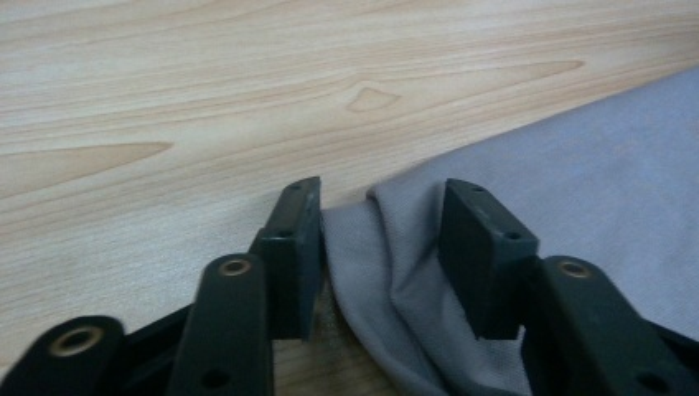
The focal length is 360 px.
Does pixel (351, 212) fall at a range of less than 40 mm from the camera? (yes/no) No
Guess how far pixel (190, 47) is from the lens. 142 mm
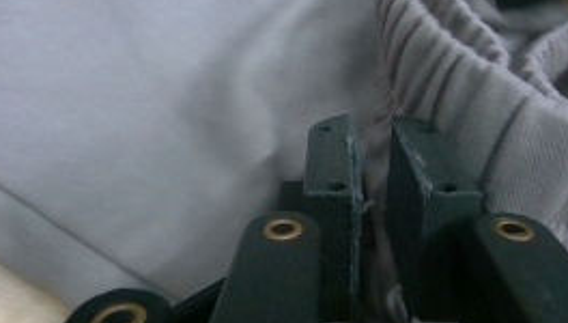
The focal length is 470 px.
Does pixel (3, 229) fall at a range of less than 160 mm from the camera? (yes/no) Yes
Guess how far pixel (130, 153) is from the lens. 132 mm
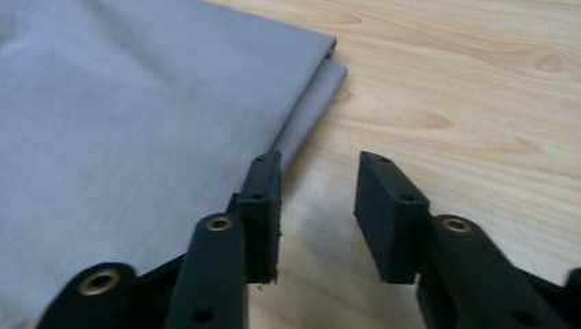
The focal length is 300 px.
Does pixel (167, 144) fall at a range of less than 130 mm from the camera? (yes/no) Yes
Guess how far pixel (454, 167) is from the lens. 132 mm
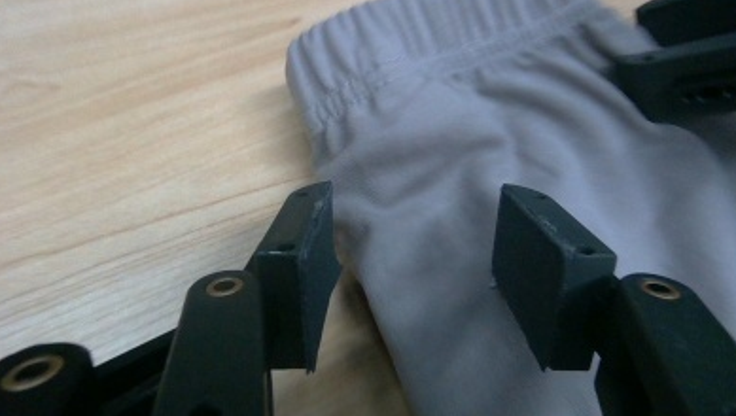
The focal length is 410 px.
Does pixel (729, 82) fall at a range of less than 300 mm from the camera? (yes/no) Yes
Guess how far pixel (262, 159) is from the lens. 139 mm
